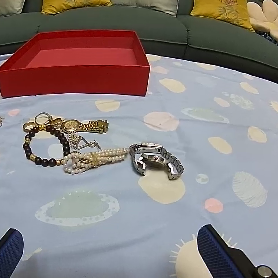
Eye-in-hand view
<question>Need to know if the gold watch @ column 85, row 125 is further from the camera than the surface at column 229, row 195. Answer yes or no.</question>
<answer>Yes</answer>
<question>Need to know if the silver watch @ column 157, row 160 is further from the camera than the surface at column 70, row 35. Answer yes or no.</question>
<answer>No</answer>
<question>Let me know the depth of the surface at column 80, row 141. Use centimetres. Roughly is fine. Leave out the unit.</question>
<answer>24</answer>
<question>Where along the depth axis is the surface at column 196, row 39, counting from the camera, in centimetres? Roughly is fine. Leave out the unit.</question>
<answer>90</answer>
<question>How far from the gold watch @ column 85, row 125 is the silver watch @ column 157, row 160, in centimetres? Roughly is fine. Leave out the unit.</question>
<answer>10</answer>
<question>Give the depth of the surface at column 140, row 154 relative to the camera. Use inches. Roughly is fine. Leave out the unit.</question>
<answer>9</answer>
